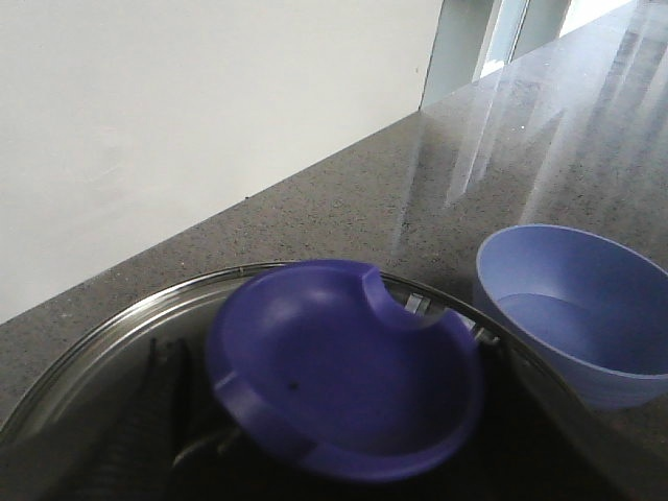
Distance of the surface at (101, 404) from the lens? 8.3cm.
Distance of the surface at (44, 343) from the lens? 33.7cm.
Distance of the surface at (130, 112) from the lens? 35.5cm.
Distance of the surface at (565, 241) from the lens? 40.5cm.
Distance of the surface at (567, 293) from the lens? 41.4cm.
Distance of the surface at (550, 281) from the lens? 41.4cm.
